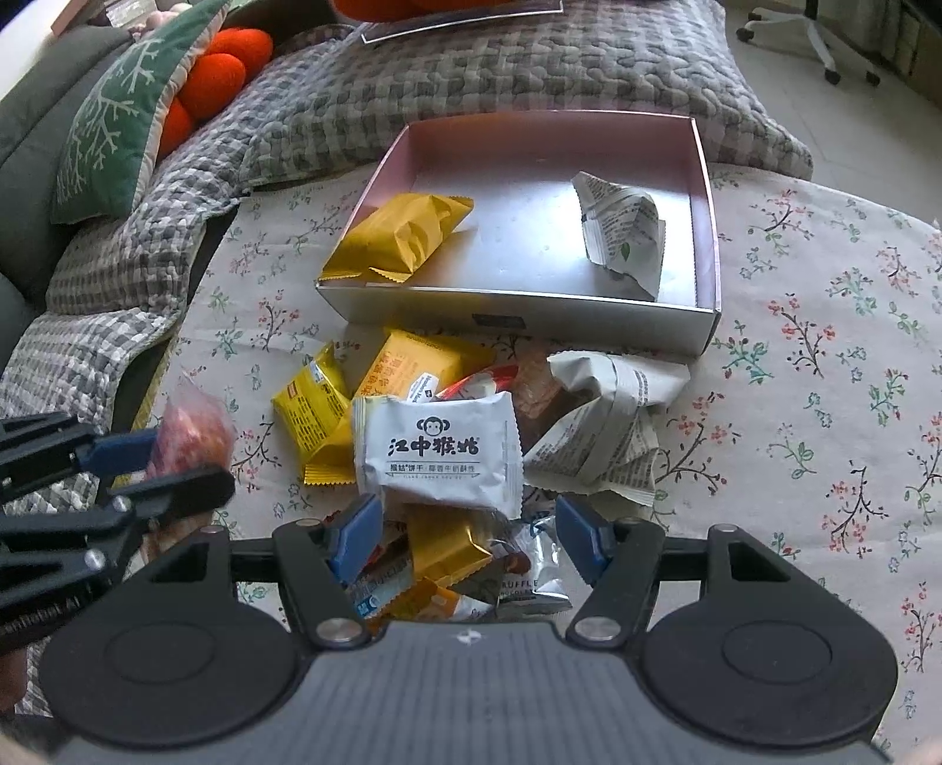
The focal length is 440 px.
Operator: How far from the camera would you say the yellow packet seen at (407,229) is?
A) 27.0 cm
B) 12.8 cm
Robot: A)
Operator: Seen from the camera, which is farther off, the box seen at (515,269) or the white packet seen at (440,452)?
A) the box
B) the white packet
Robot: A)
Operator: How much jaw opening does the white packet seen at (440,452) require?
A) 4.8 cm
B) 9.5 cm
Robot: A)
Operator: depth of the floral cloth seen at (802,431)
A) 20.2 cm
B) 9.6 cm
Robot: A)
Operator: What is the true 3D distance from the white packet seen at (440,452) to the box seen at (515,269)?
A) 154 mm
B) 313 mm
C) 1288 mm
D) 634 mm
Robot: A)
